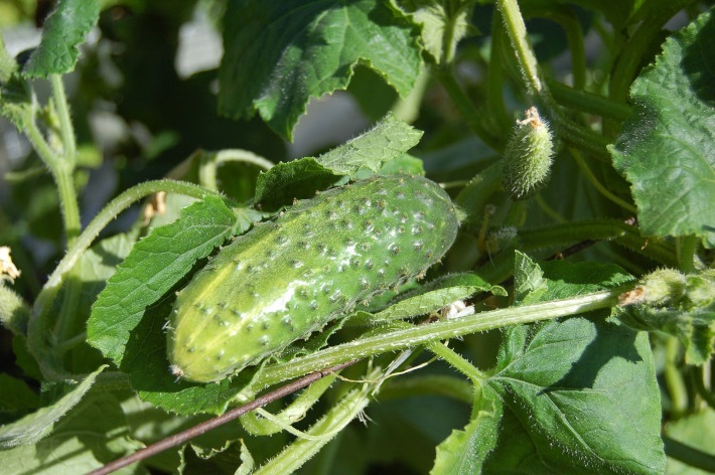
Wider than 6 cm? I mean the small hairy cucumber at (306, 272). No.
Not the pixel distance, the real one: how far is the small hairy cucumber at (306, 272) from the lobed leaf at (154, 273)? Approximately 4.9 cm.
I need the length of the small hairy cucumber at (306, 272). Approximately 9.4 cm.
